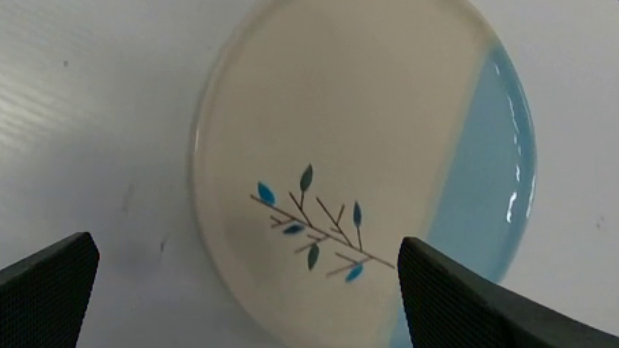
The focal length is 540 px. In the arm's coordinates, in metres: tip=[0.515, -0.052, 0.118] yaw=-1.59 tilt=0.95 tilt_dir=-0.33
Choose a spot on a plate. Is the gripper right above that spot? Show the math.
Plate: at (363, 124)
Going straight down, the gripper lands at: (164, 218)
Gap right in the picture ≈ 0.104 m
Gap up in the picture ≈ 0.048 m
Picture right, in the arm's axes = (cos(yaw), sin(yaw)) = (cos(-1.59), sin(-1.59)) = (-0.019, -1.000)
Picture up, in the arm's axes = (-sin(yaw), cos(yaw)) = (1.000, -0.019)
Move = gap right · picture right + gap up · picture up = 0.104 · (-0.019, -1.000) + 0.048 · (1.000, -0.019) = (0.046, -0.105) m
Goal = tip + move = (0.515, -0.052) + (0.046, -0.105) = (0.561, -0.157) m
Distance to move = √(0.046² + (-0.105)²) = 0.115 m
Lined up (within 0.02 m)? 0.115 ≥ 0.02, so no
